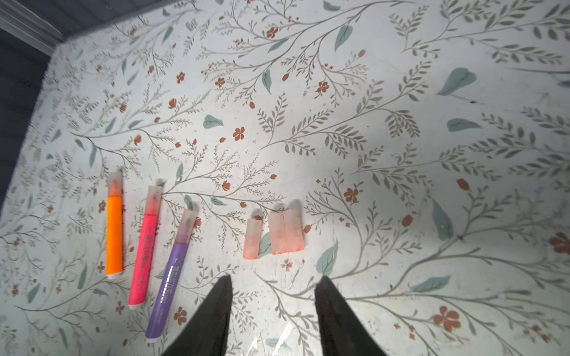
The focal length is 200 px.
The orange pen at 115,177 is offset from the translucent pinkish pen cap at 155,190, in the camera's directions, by 7.6 cm left, 1.6 cm up and 3.2 cm forward.
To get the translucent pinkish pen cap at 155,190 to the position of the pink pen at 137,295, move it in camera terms 0.4 cm left, 10.9 cm down and 2.8 cm back.
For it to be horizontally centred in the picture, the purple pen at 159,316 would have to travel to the right.
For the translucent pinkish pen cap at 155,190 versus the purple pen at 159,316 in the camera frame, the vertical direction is up.
